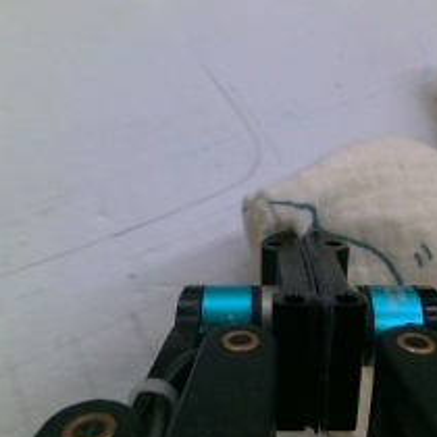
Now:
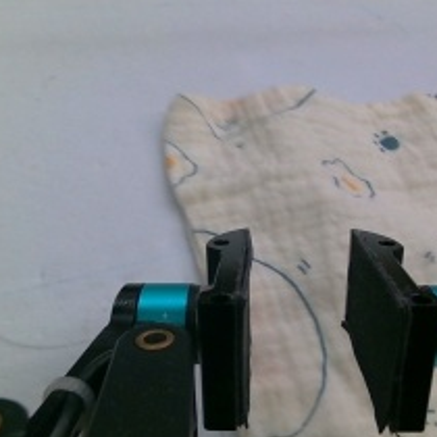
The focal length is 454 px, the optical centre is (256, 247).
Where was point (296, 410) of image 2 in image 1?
hidden
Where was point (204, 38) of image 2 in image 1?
out of view
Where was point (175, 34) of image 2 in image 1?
out of view
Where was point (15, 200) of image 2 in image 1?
out of view
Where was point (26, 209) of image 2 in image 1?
out of view
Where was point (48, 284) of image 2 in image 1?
out of view
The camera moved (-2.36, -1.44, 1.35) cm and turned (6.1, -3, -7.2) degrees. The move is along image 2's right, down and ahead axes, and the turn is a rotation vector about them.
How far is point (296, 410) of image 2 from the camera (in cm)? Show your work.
In image 1: hidden, so can't triangulate
Depth by eye ≈ 14.1 cm
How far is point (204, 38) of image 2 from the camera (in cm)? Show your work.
In image 1: out of view, so can't triangulate
Depth by eye ≈ 26.0 cm
